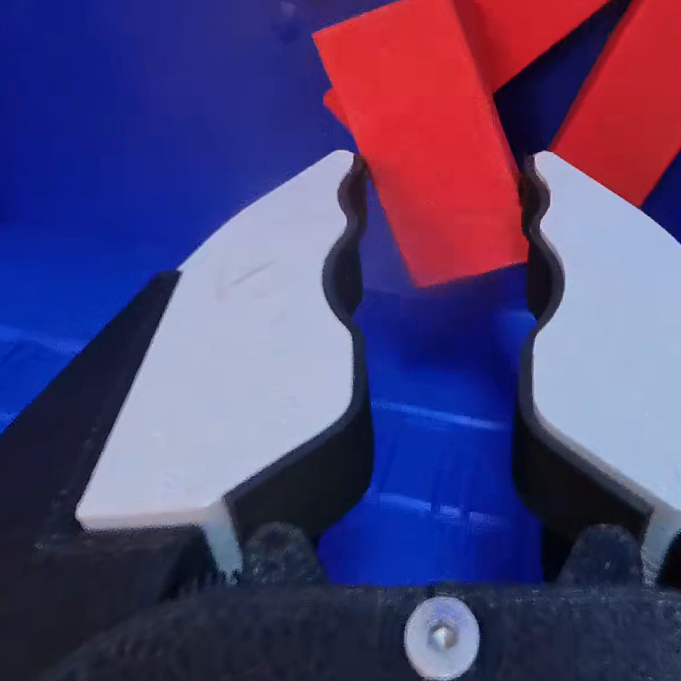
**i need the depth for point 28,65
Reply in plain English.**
Estimated at 21.5 cm.

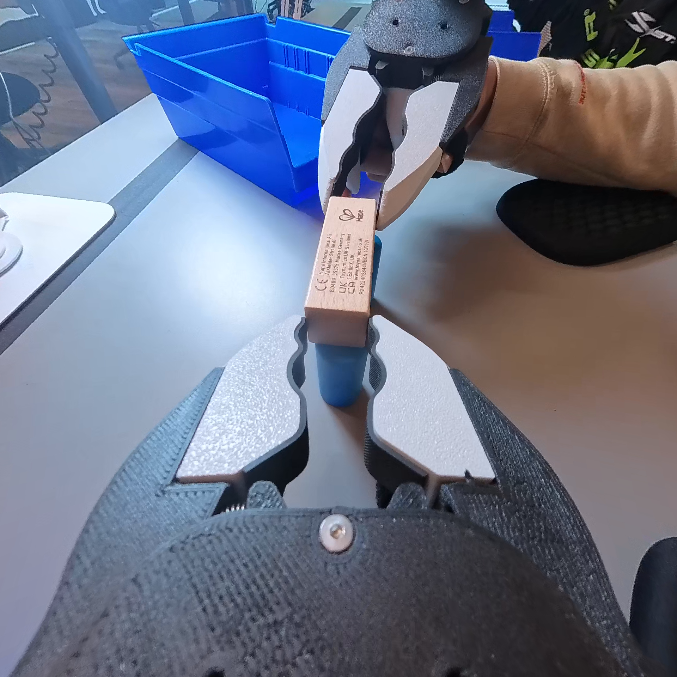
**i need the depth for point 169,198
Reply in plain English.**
Estimated at 33.3 cm.

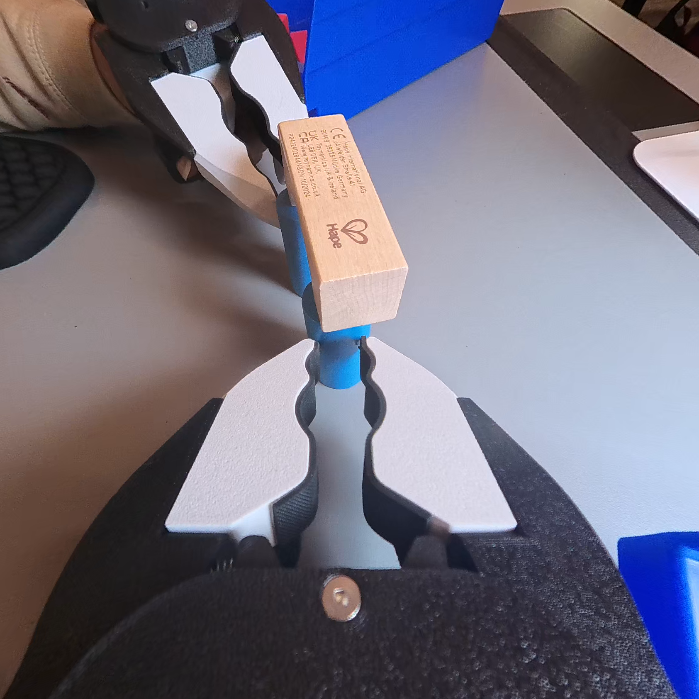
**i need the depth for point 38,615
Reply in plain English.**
Estimated at 13.0 cm.

